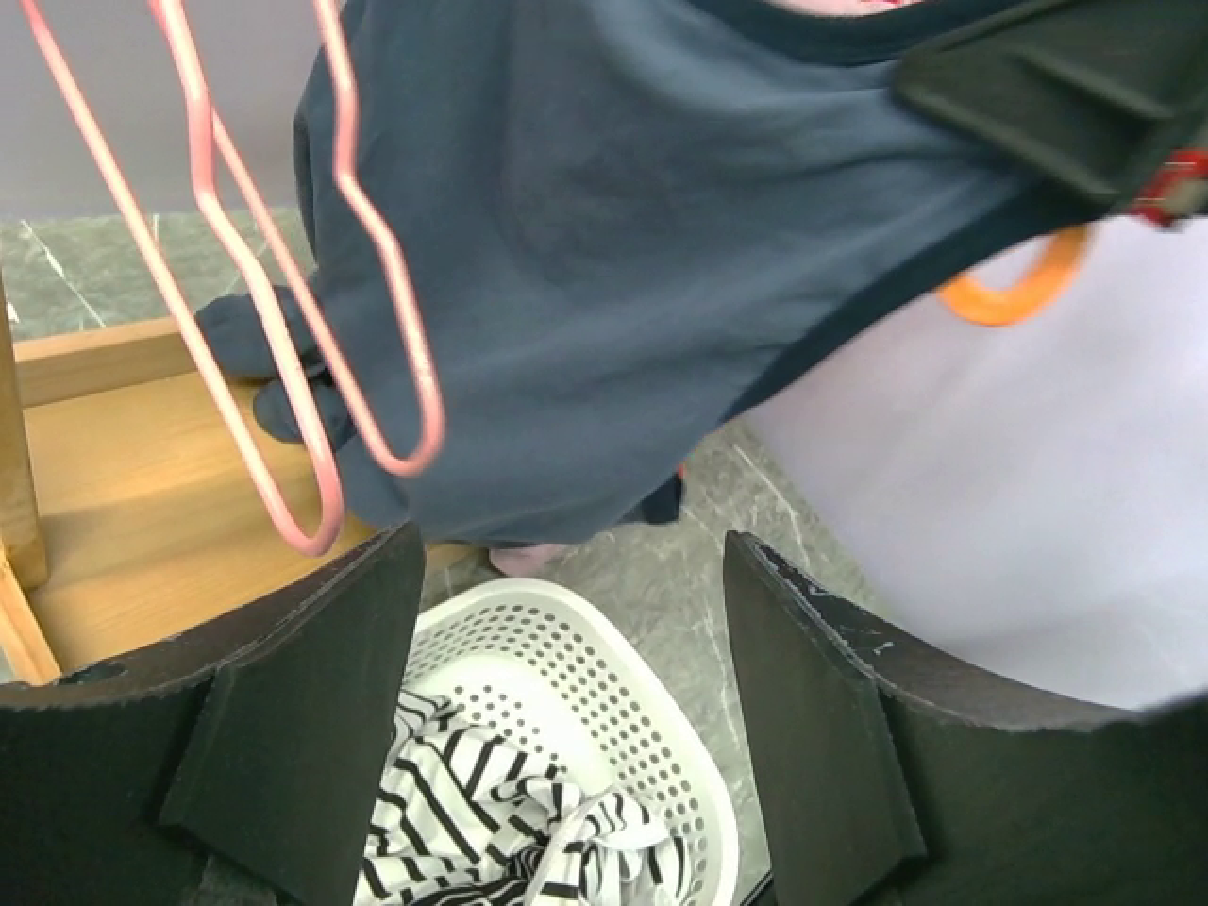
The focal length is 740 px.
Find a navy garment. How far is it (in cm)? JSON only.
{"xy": [652, 202], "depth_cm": 29.5}
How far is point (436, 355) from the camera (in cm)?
39.4
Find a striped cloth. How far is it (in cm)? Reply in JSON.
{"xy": [480, 822], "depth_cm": 38.7}
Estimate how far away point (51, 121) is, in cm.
52.4
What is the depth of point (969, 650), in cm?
76.2
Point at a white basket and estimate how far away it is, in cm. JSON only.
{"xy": [538, 671], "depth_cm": 52.4}
